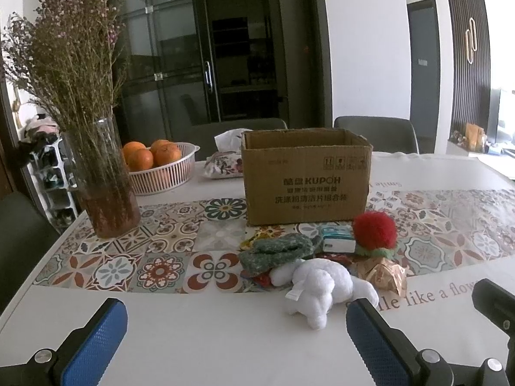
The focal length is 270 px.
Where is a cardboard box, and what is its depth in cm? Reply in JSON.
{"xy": [310, 173], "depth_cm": 43.9}
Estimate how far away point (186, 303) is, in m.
0.364
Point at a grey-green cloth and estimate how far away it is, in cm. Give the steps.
Position in the image: (267, 254)
Opposite edges: (241, 263), (309, 238)
Size in the image = √((309 − 241)² + (263 − 238)²) = 72 px
Physical size ≈ 10.3 cm
Distance from the camera = focal length × physical size ÷ size in the image = 270 × 10.3 ÷ 72 = 38.6 cm
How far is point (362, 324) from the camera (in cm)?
9.2
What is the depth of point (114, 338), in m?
0.093
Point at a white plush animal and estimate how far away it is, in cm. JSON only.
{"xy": [322, 283], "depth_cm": 28.9}
